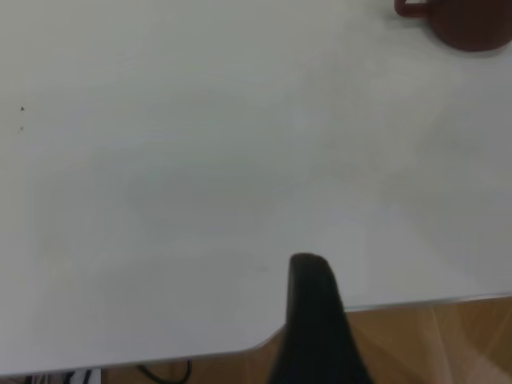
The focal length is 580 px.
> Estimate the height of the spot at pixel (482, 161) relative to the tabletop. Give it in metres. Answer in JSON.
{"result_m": 0.000}
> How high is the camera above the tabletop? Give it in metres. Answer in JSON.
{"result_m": 0.453}
